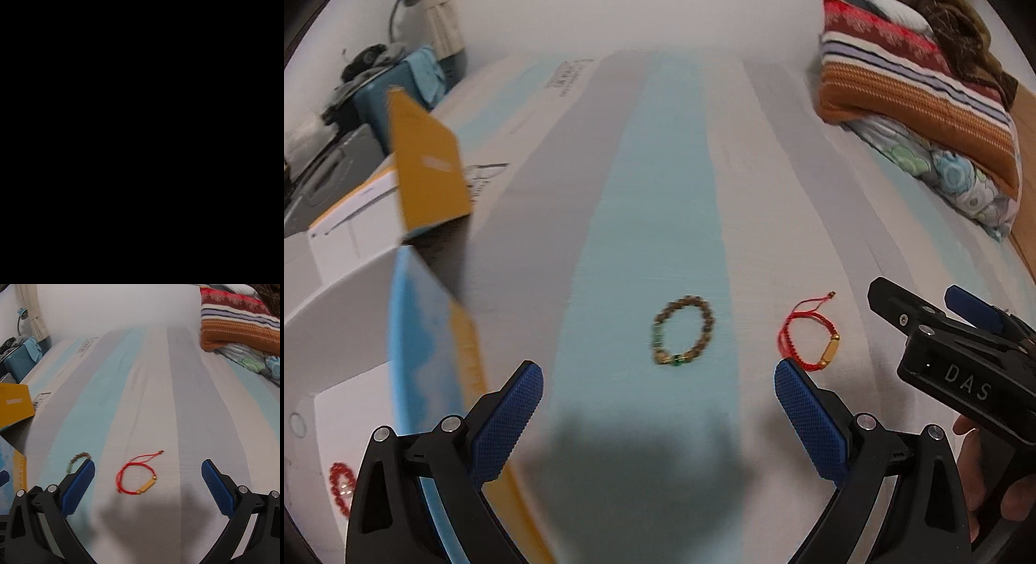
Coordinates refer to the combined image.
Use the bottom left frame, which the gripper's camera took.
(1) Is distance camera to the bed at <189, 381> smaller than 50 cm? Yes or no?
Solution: Yes
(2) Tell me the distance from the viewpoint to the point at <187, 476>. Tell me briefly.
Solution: The camera is separated from the point at <187, 476> by 20.8 cm.
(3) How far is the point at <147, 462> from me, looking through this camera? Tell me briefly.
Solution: Seen from the camera, the point at <147, 462> lies at a depth of 23.4 cm.
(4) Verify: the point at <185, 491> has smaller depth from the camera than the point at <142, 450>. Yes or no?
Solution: Yes
